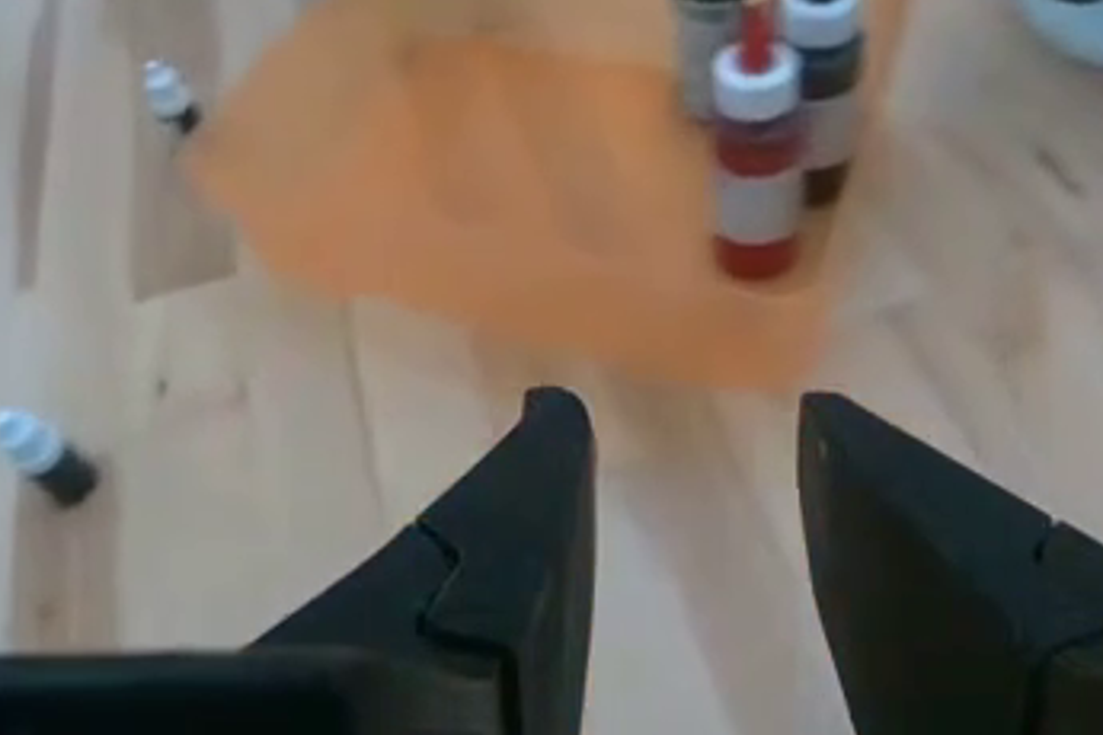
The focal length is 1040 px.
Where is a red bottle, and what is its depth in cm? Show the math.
Pixel: (762, 145)
Opposite edges: (714, 140), (804, 140)
Span in the image = 804 - 714 = 90 px
True span ≈ 3.1 cm
Distance from the camera = focal length × true span / span in the image = 1040 × 3.1 / 90 = 35.8 cm
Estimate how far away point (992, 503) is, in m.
0.078
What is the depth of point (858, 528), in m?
0.087
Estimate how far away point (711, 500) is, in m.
0.353
